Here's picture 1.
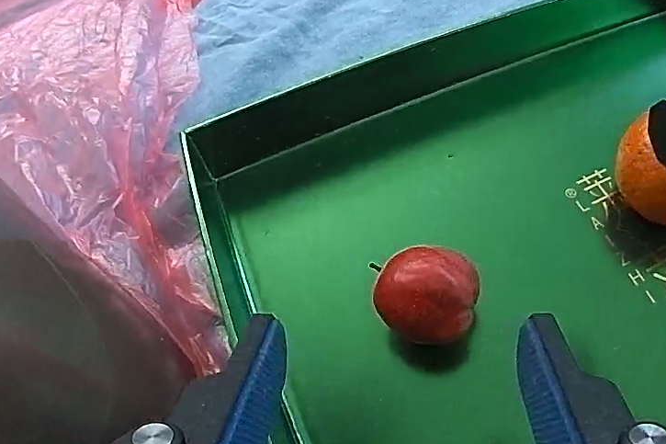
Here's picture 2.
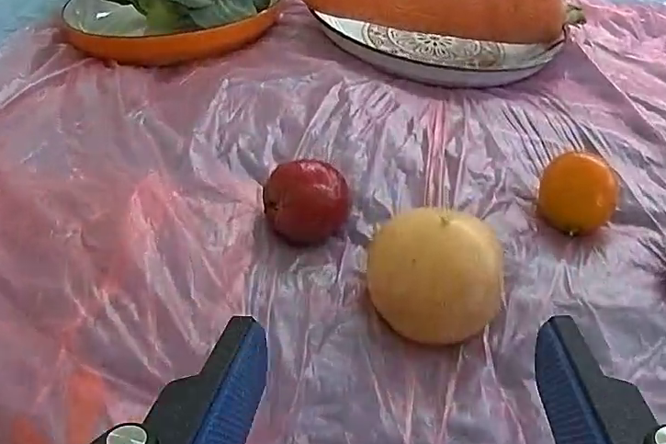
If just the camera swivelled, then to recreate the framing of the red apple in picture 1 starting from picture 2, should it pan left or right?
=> Left.
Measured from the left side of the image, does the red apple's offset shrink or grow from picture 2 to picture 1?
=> Grow.
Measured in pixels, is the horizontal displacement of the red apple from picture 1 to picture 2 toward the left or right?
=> Left.
